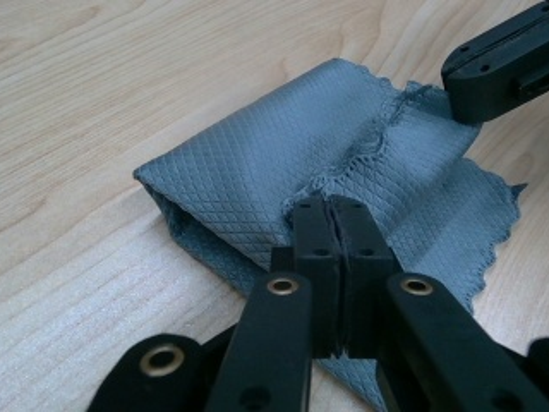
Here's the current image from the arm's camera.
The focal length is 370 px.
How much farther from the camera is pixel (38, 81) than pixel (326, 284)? 3.9 inches
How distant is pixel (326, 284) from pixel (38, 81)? 6.8 inches
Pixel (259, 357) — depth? 2.2 inches
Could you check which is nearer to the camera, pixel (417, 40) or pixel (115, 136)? pixel (115, 136)
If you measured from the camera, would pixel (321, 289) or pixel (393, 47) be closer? pixel (321, 289)
